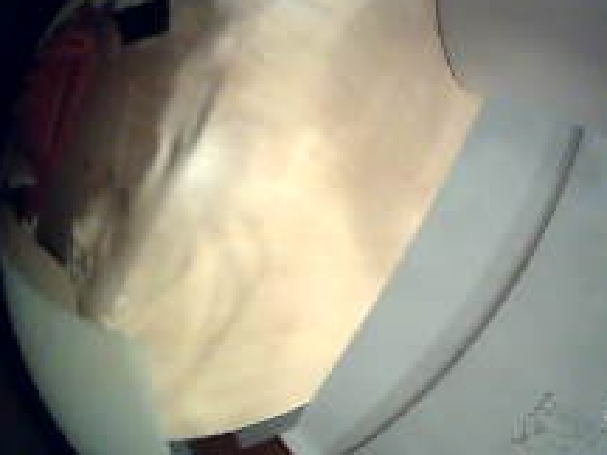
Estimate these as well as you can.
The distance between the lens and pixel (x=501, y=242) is 428mm.
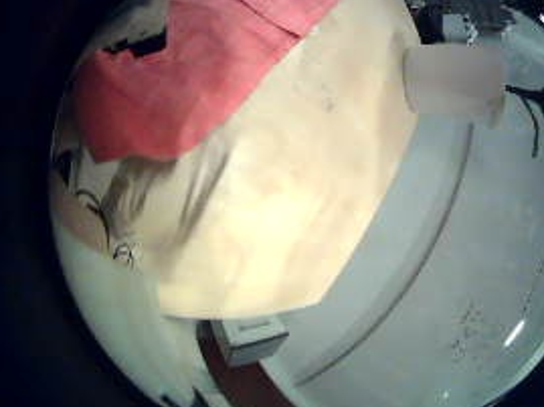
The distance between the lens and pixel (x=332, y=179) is 196mm.
